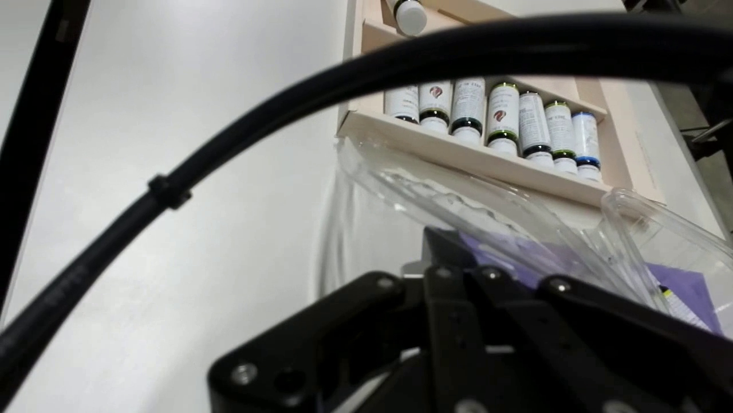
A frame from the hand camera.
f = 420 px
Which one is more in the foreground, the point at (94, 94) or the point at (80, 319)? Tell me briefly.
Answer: The point at (80, 319) is in front.
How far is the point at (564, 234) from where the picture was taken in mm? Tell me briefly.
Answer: 324 mm, roughly.
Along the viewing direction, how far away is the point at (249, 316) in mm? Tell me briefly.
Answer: 211 mm or so.
